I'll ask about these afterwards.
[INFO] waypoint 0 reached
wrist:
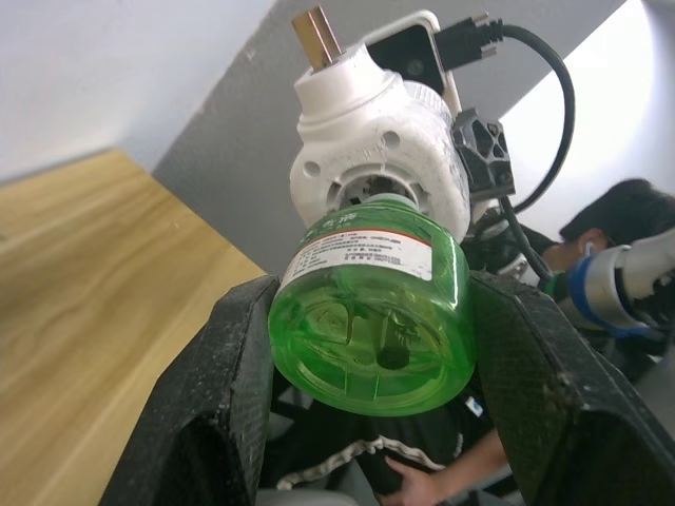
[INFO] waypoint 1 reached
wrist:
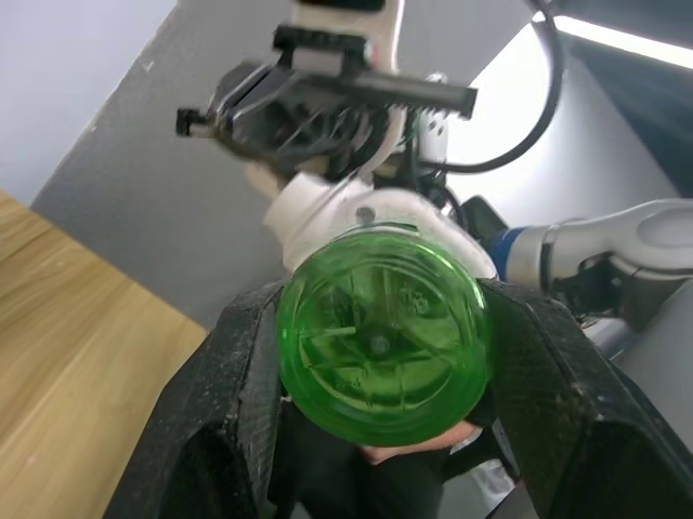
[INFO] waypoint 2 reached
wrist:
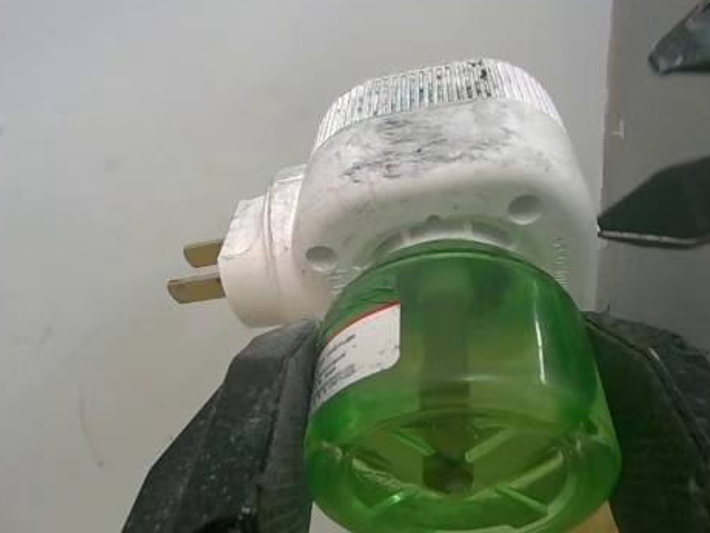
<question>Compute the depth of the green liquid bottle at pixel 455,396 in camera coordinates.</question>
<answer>6.7 centimeters.</answer>
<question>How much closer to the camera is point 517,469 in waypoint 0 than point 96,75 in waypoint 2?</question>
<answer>12.5 centimeters.</answer>
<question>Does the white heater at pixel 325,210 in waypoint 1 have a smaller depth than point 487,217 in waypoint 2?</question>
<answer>Nope.</answer>
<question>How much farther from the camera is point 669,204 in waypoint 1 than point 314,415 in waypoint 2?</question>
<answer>18.4 centimeters.</answer>
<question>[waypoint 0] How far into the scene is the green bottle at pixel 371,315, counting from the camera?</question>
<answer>8.7 centimeters.</answer>
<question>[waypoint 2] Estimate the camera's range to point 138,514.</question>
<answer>6.0 centimeters.</answer>
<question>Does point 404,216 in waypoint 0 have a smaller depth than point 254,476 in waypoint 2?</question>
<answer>Nope.</answer>
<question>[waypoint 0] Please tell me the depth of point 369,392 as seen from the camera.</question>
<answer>10.1 centimeters.</answer>
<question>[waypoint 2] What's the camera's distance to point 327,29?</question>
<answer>27.8 centimeters.</answer>
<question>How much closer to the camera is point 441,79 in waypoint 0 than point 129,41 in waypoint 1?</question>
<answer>35.6 centimeters.</answer>
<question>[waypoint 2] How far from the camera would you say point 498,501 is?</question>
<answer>7.9 centimeters.</answer>
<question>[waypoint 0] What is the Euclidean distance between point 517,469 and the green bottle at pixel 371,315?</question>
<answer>3.7 centimeters.</answer>
